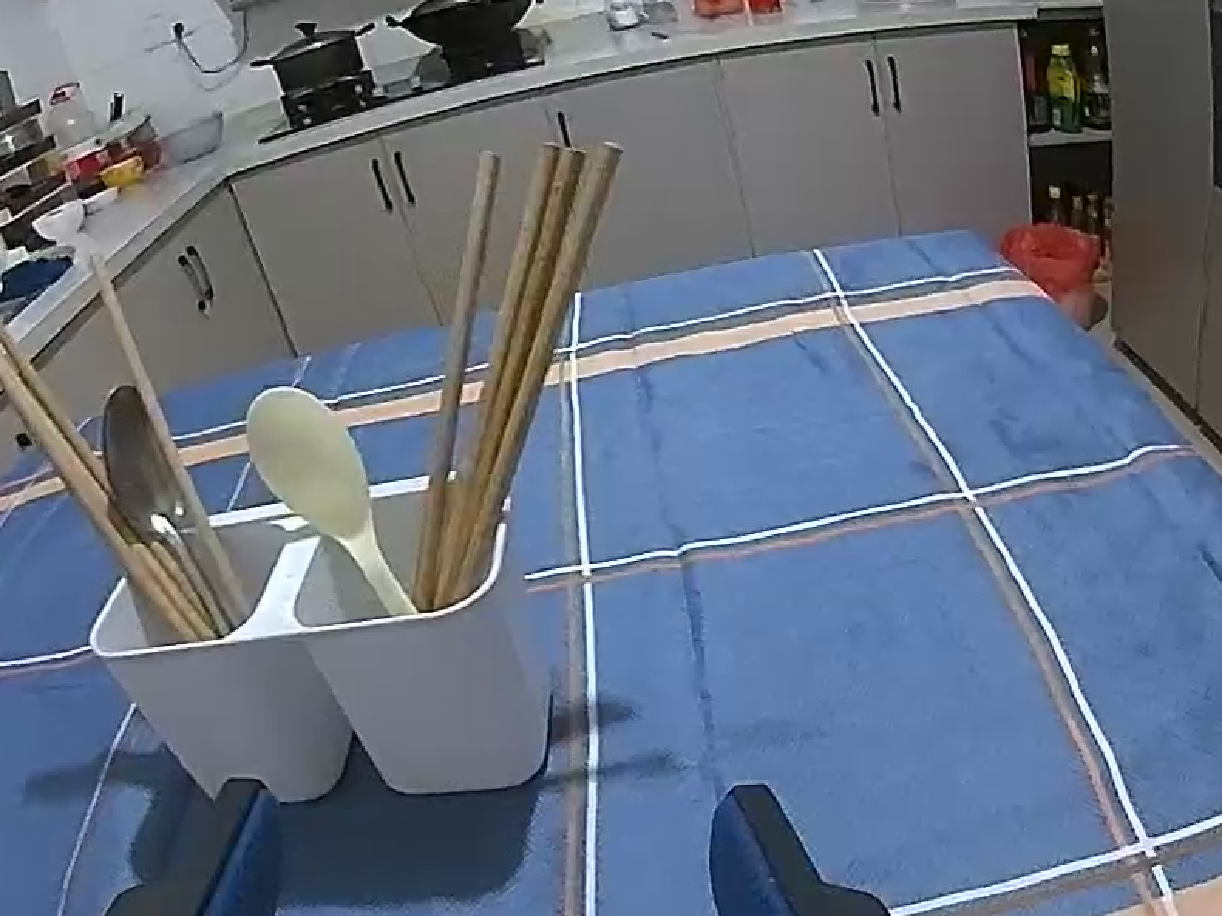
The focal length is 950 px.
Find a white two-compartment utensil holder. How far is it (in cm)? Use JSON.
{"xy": [445, 695], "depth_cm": 30.9}
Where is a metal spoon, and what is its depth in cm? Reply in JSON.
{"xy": [136, 465], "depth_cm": 35.3}
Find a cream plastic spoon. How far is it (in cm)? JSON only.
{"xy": [298, 444], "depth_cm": 33.0}
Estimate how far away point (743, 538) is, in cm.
41.9
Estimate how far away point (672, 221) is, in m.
2.150
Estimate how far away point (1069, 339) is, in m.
0.478
